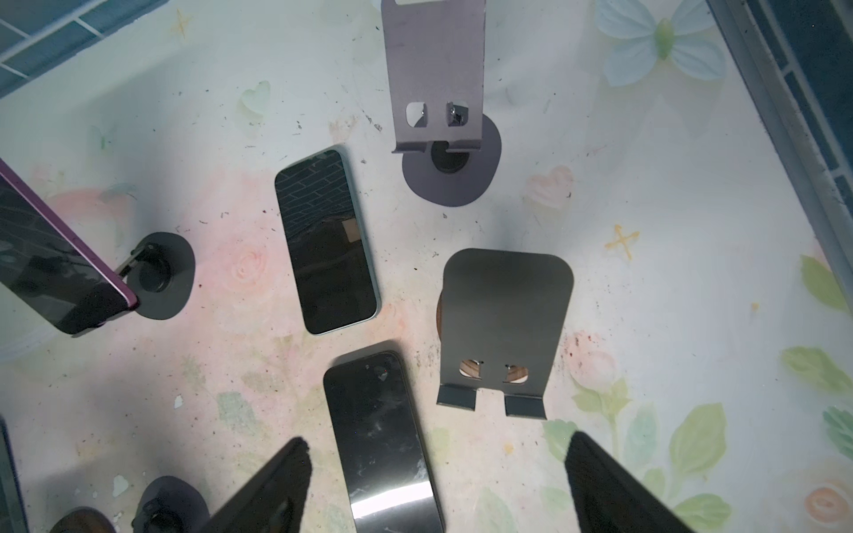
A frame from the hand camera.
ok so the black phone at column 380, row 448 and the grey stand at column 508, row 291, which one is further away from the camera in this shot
the black phone
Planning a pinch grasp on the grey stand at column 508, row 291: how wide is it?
6.8 centimetres
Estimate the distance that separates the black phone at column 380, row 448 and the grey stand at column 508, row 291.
16.7 centimetres
